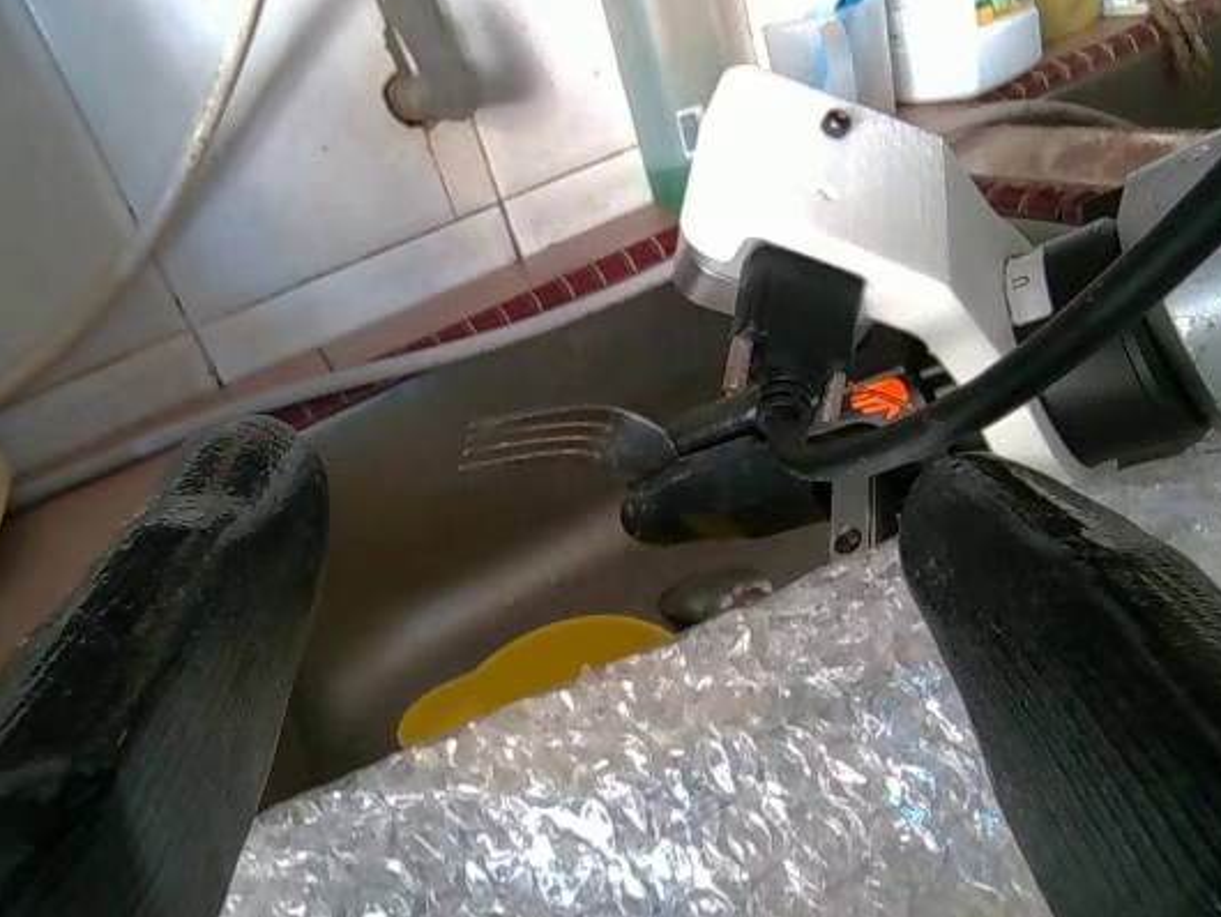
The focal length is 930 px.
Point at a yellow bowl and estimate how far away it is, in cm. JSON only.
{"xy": [547, 657], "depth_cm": 39.1}
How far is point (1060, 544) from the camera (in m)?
0.076
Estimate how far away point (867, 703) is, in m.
0.144
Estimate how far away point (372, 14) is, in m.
0.492
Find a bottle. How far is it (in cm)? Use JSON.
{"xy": [961, 14], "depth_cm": 54.9}
